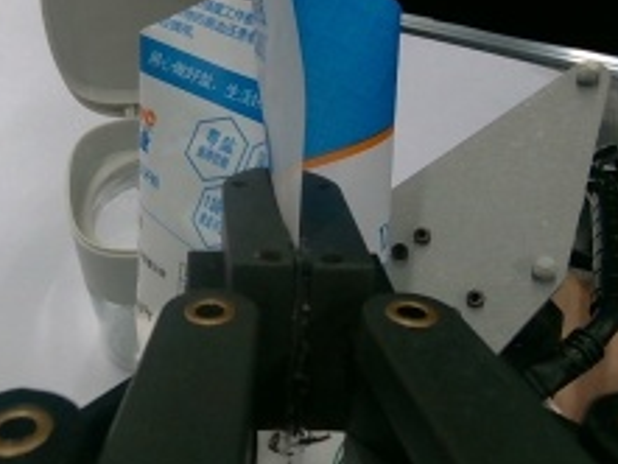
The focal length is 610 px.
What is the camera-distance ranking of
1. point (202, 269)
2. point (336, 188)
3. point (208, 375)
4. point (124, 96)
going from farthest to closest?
point (124, 96), point (336, 188), point (202, 269), point (208, 375)

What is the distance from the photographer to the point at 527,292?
149 mm

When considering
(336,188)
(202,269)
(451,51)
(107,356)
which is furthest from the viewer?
(451,51)

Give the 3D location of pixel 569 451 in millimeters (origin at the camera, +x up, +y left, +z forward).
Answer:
(-20, -24, 59)

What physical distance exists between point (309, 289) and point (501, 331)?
0.08 m

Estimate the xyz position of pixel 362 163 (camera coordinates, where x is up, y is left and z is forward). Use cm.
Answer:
(1.4, -1.1, 13.0)

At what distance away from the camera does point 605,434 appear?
0.207 ft

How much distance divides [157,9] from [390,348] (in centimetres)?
20.8

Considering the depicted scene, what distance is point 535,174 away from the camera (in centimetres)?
15.5

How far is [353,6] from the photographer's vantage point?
0.12 meters

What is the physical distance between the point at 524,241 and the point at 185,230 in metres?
0.08

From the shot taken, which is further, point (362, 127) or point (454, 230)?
point (454, 230)

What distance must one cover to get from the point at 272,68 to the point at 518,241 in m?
0.08

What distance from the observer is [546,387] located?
163mm

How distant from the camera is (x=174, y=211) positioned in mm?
155

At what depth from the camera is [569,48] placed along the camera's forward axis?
136.4 centimetres

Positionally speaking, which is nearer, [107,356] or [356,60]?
[356,60]

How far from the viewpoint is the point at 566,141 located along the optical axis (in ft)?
0.51

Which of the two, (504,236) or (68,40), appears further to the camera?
(68,40)

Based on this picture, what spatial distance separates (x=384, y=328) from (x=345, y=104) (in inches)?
2.39

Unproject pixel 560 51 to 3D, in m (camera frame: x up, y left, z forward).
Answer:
(0.391, -0.538, 1.386)

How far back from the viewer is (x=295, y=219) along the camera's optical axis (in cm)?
9.8

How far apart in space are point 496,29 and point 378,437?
4.603 ft
